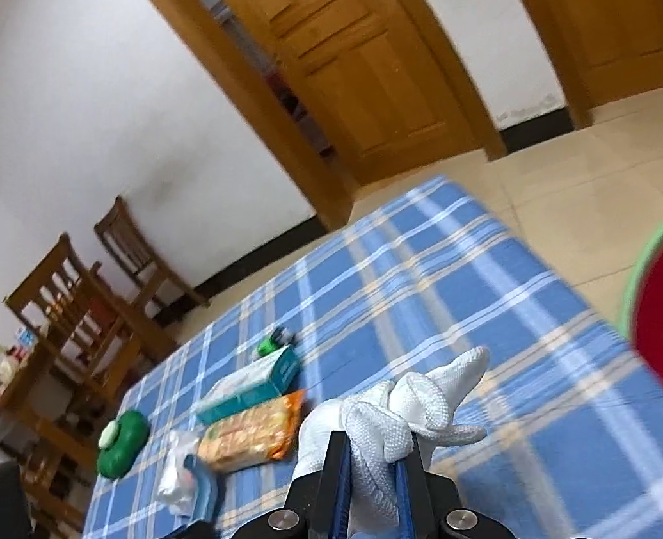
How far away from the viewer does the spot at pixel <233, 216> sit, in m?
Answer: 2.137 m
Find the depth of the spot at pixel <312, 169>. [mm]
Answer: 1988 mm
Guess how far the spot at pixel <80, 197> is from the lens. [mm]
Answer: 2177 mm
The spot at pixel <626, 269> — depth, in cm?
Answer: 80.6 cm
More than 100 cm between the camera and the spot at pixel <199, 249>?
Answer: Yes
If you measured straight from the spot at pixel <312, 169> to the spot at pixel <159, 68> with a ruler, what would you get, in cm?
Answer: 98.2 cm
